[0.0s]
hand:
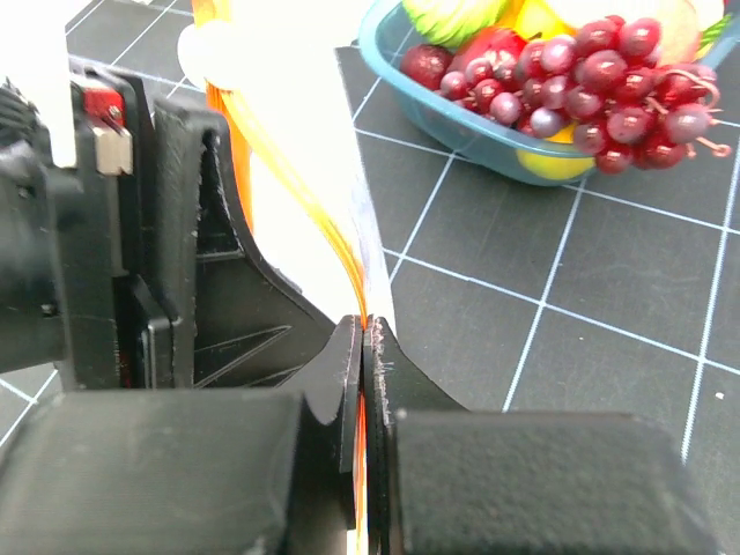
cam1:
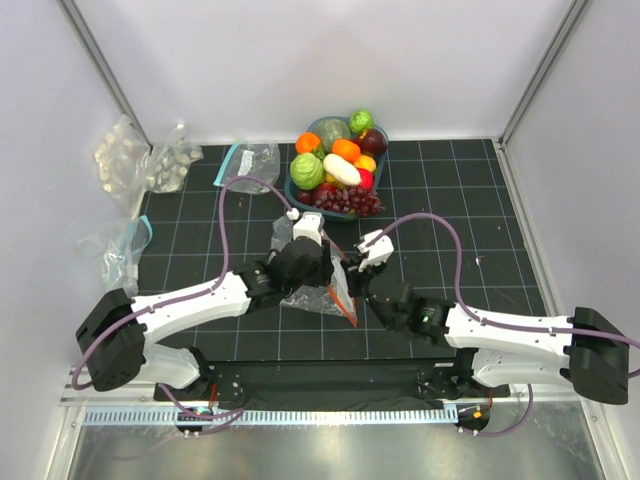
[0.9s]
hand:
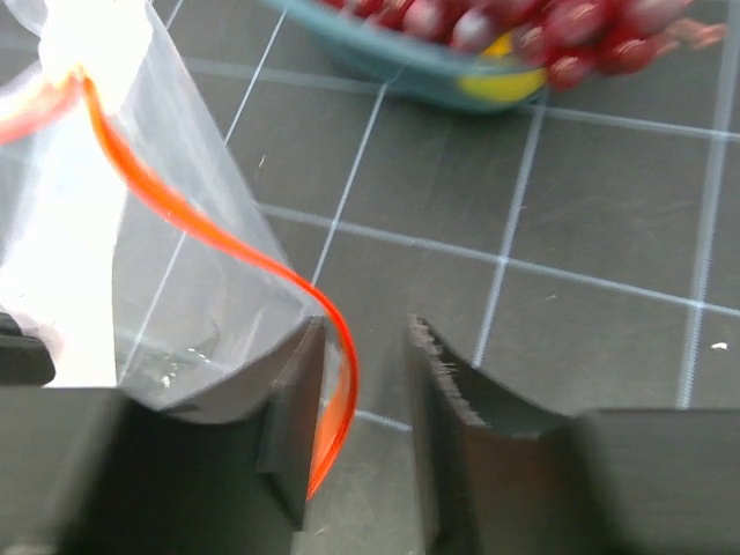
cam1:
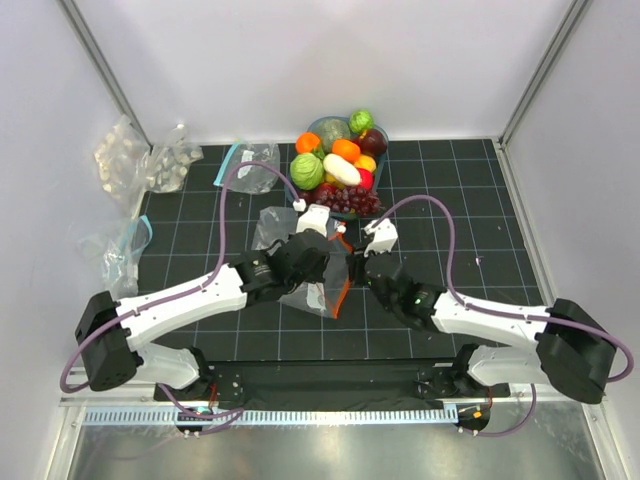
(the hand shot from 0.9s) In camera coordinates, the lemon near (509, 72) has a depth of 216 mm.
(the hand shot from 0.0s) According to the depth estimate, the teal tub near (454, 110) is 312 mm from the camera.
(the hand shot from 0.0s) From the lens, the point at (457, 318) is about 326 mm away.
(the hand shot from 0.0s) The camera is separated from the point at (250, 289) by 138 mm.
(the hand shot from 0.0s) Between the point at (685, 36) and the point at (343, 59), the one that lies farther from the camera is the point at (343, 59).
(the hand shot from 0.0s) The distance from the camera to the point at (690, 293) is 312 mm.
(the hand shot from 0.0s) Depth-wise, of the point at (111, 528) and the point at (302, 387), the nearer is the point at (111, 528).
